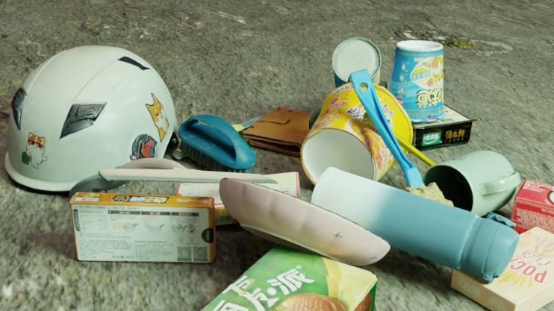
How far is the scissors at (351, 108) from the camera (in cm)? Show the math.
Edges: (310, 123), (413, 134)
Physical size parallel to the image plane ≈ 15.3 cm
Size in pixels = sqrt((413 - 310)^2 + (134 - 123)^2) = 104 px
Focal length ≈ 690 px
Distance from the camera = focal length * physical size / size in pixels = 690 * 15.3 / 104 = 101.5 cm
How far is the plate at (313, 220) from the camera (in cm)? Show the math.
Edges: (219, 191), (388, 252)
Physical size parallel to the image plane ≈ 19.0 cm
Size in pixels = sqrt((388 - 219)^2 + (252 - 191)^2) = 180 px
Distance from the camera = focal length * physical size / size in pixels = 690 * 19.0 / 180 = 72.8 cm
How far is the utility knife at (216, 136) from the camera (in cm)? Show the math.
Edges: (177, 133), (253, 155)
Physical size parallel to the image plane ≈ 12.5 cm
Size in pixels = sqrt((253 - 177)^2 + (155 - 133)^2) = 79 px
Distance from the camera = focal length * physical size / size in pixels = 690 * 12.5 / 79 = 109.2 cm
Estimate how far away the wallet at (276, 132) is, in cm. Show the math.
Edges: (244, 129), (302, 143)
Physical size parallel to the image plane ≈ 9.5 cm
Size in pixels = sqrt((302 - 244)^2 + (143 - 129)^2) = 60 px
Distance from the camera = focal length * physical size / size in pixels = 690 * 9.5 / 60 = 109.2 cm
